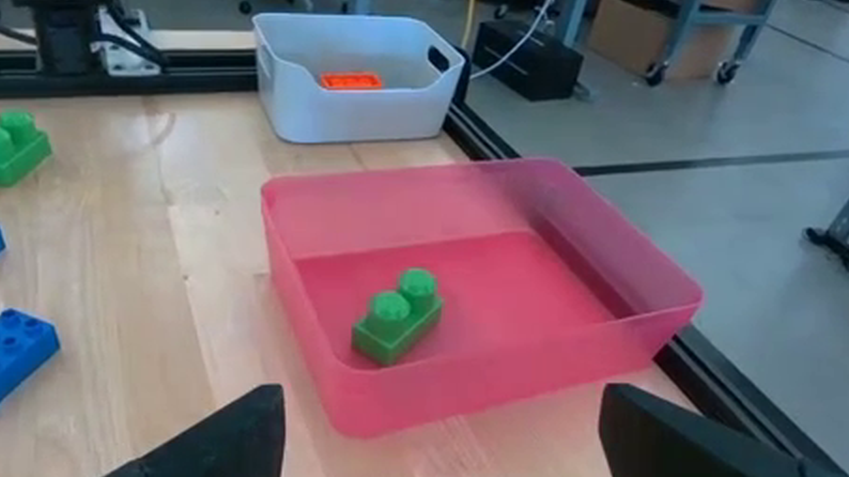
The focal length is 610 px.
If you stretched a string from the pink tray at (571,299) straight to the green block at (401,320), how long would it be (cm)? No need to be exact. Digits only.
16
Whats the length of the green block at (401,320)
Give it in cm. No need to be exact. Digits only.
6
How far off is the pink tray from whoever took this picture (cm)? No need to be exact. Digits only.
45
